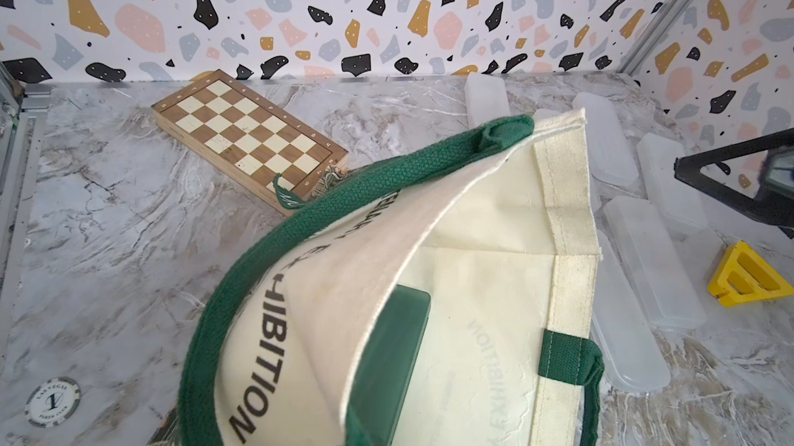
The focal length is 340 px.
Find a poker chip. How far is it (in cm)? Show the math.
Position in the image: (53, 401)
Edge pixels: (41, 383), (64, 420)
Span in the image = sqrt((64 - 41)^2 + (420 - 383)^2) = 44 px
True span: about 3.9 cm
Depth = focal length * true span / span in the image = 340 * 3.9 / 44 = 30.1 cm
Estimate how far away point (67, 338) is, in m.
0.325
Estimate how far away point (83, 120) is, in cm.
45.1
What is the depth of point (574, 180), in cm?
21.8
